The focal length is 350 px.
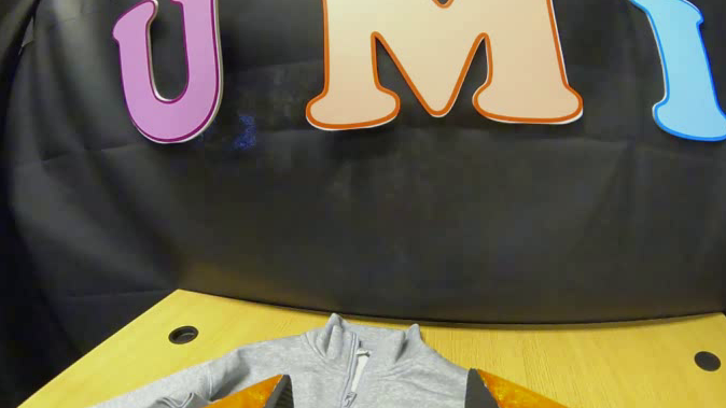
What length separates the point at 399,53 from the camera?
1.344ft

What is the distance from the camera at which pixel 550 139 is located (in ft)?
1.318

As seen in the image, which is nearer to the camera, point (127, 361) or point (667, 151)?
point (667, 151)

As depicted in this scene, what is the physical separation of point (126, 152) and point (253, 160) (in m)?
0.257

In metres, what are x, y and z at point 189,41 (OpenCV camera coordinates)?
(-0.255, -0.277, 0.407)

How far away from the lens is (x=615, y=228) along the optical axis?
39.9 centimetres

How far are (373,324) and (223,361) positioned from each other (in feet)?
0.819

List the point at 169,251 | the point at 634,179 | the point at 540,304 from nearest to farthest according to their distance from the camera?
the point at 634,179
the point at 540,304
the point at 169,251

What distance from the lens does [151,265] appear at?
59.4cm

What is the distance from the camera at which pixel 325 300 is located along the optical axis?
21.63 inches

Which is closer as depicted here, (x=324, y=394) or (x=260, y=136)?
(x=324, y=394)

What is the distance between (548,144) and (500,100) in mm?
92

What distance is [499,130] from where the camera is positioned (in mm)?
415

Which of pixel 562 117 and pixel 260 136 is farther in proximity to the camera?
pixel 260 136

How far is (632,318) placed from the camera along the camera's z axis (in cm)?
41.8

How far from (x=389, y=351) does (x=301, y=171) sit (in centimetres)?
30.8

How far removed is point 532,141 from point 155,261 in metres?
0.695

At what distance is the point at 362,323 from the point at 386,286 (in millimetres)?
87

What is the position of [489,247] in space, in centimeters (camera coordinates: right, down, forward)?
(17.7, 6.6, 45.6)

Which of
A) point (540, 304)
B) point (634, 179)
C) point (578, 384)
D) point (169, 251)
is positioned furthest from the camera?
point (169, 251)

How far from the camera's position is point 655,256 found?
38.4 centimetres

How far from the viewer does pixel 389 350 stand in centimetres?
42.5

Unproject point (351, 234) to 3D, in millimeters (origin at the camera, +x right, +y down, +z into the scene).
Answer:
(-16, 49, 500)
